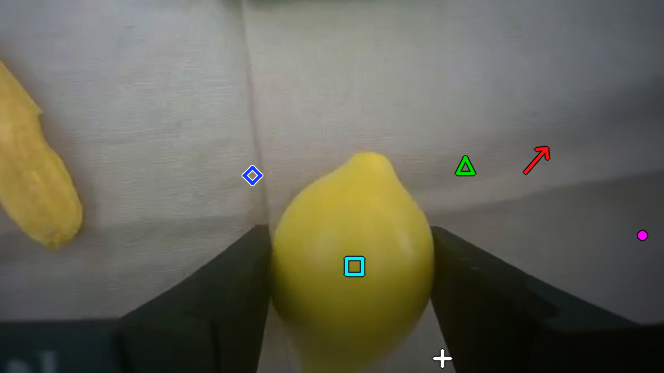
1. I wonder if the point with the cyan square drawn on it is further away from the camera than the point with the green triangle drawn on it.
No
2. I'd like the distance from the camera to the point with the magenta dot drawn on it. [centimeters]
Roughly 14.6 cm.
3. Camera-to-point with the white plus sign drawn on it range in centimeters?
Looks like 12.7 cm.
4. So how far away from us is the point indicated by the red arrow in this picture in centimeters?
Approximately 14.0 cm.
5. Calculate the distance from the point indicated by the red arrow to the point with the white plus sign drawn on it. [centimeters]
They're about 8.4 cm apart.
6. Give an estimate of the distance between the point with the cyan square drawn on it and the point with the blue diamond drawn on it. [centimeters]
That's roughly 5.2 cm.
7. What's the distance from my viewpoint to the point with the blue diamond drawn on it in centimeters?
It's about 11.9 cm away.
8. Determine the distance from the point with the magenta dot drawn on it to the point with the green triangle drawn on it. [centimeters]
Best guess: 7.7 cm.
